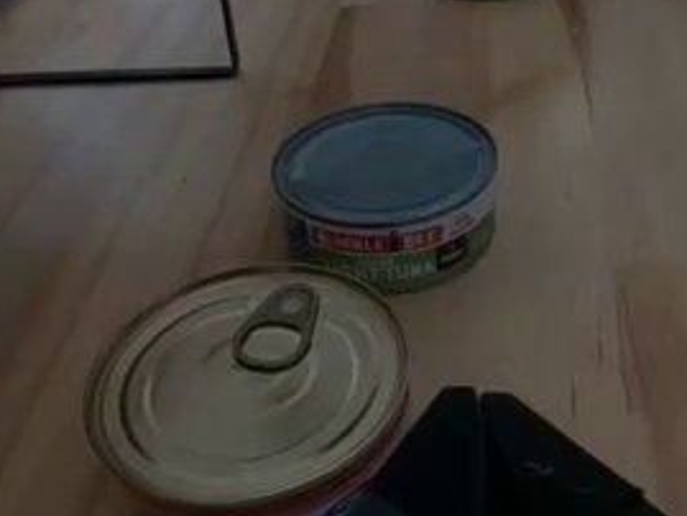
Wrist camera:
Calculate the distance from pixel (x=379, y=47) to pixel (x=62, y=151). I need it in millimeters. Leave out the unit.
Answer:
179
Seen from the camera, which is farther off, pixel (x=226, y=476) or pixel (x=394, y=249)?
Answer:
pixel (x=394, y=249)
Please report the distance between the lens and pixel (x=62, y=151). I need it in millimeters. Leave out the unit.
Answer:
417
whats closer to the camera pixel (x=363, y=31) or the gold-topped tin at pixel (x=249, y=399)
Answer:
gold-topped tin at pixel (x=249, y=399)
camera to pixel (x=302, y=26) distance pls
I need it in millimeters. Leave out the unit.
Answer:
508
